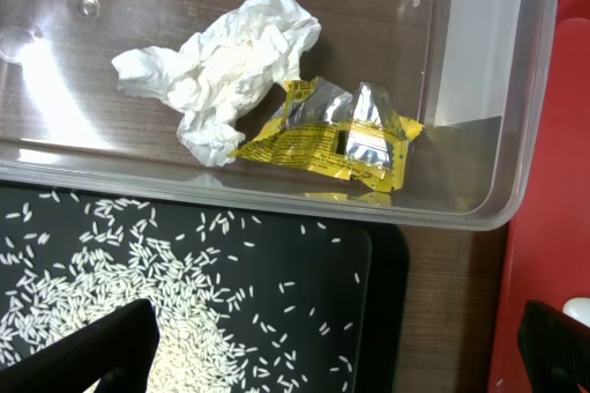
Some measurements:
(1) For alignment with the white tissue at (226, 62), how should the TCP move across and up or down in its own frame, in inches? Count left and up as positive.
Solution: 2.3, 1.8
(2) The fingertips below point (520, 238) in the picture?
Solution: Yep.
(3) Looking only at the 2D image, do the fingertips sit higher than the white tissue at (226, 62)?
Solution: Nope.
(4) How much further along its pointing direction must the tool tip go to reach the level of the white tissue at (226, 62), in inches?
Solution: 5.0
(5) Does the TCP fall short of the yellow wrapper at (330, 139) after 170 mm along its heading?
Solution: Nope.
